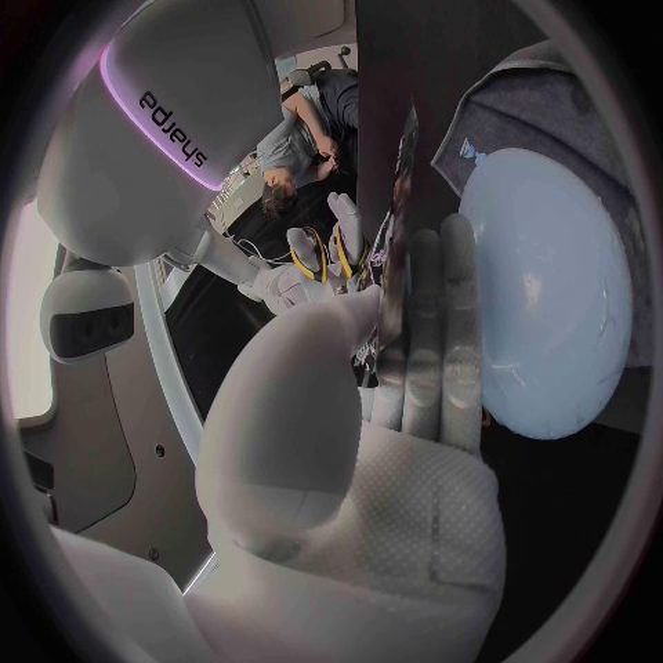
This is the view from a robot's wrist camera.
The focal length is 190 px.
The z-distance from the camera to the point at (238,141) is 18 cm.
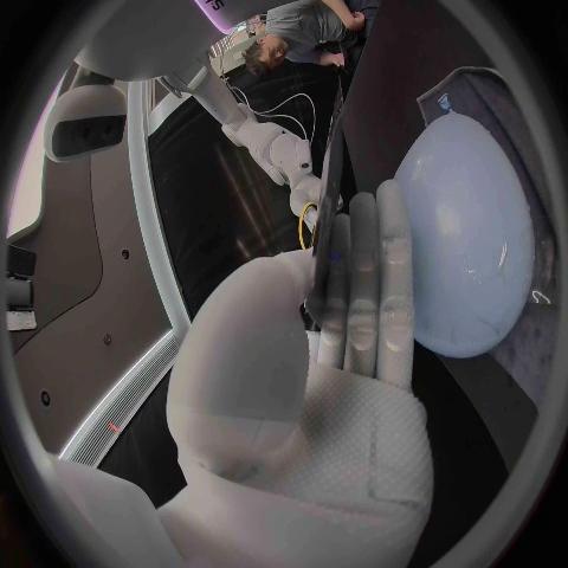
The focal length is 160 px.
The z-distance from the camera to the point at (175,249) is 141 cm.
